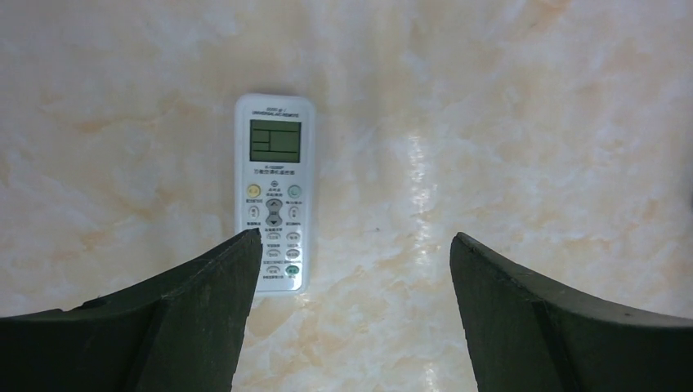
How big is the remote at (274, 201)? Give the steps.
True size ≈ 12.9 cm
Endpoints: (274, 95), (274, 295)
Apparent size = 295 - 95 = 200 px
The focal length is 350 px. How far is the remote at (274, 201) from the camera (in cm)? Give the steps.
Depth = focal length * true size / apparent size = 350 * 12.9 / 200 = 22.6 cm
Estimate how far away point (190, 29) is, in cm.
21.5
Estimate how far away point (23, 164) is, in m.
0.210
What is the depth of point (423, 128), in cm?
25.8
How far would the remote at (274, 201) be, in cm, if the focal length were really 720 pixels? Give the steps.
Depth = focal length * true size / apparent size = 720 * 12.9 / 200 = 46.4 cm
